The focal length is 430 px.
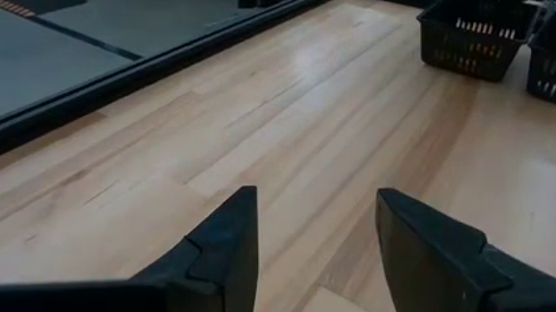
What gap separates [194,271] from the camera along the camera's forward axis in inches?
2.55

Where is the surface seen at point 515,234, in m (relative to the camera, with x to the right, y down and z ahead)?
(0.153, 0.051, 0.269)

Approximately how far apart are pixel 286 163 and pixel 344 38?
273mm

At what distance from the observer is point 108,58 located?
233.8 cm

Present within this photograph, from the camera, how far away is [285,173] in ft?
1.036

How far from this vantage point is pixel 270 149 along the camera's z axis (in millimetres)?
339

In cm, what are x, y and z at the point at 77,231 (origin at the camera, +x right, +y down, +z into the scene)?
(-12.2, 4.5, 26.6)

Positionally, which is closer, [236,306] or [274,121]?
[236,306]

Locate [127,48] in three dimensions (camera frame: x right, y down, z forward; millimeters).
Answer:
(-863, -621, 2457)

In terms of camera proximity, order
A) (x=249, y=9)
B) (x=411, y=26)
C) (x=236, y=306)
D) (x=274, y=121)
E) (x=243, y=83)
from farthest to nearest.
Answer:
(x=249, y=9) → (x=411, y=26) → (x=243, y=83) → (x=274, y=121) → (x=236, y=306)

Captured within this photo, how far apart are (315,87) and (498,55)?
0.191 meters

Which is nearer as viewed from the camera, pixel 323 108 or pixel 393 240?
pixel 393 240

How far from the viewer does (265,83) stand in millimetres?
431

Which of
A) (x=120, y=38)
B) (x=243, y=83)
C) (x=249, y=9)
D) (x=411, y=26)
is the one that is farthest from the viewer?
(x=249, y=9)

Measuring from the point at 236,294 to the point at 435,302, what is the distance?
36 mm

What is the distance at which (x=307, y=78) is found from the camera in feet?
1.458

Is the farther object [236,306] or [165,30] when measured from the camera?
[165,30]

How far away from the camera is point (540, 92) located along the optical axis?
1.349ft

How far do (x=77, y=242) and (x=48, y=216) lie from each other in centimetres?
3.3

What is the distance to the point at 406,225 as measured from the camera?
0.288ft

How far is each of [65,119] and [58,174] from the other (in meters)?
0.073

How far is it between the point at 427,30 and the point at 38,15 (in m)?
3.064

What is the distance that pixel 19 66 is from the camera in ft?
7.343
